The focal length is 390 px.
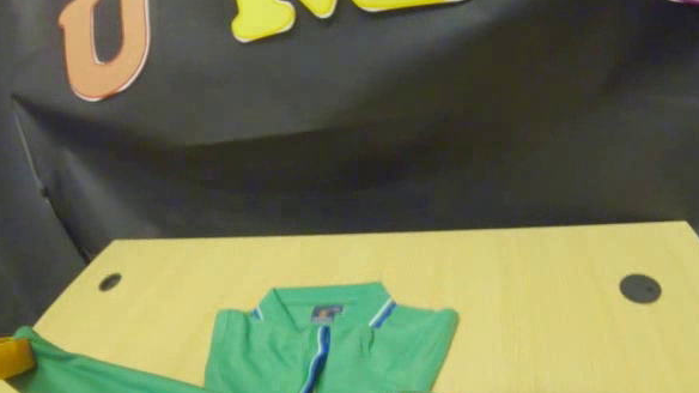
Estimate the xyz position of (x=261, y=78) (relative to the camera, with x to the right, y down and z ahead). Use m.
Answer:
(-0.129, -0.194, 0.523)

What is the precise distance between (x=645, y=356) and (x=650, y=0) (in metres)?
0.443

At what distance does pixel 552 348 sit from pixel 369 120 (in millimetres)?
384

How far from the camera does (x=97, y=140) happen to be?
2.293ft

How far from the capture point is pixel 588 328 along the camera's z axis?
315mm

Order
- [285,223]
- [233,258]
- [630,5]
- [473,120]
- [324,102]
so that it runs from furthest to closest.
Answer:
[285,223] → [233,258] → [324,102] → [473,120] → [630,5]

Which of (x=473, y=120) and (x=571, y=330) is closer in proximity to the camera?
(x=571, y=330)

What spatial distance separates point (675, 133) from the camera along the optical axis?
356 millimetres

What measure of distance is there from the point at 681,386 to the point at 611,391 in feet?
0.261

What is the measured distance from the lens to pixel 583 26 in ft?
1.110

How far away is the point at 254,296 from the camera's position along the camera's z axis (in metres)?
0.484

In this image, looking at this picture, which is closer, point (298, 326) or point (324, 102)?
point (298, 326)

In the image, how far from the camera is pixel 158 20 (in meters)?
0.522

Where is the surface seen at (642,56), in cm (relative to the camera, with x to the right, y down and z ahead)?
(33.1, -20.3, 32.6)

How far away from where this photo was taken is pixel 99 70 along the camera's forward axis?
0.601 metres

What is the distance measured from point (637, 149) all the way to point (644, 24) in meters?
0.191

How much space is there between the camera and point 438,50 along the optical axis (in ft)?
1.386

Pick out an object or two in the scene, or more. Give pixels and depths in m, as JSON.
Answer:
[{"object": "shirt", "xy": [318, 354], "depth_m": 0.354}]
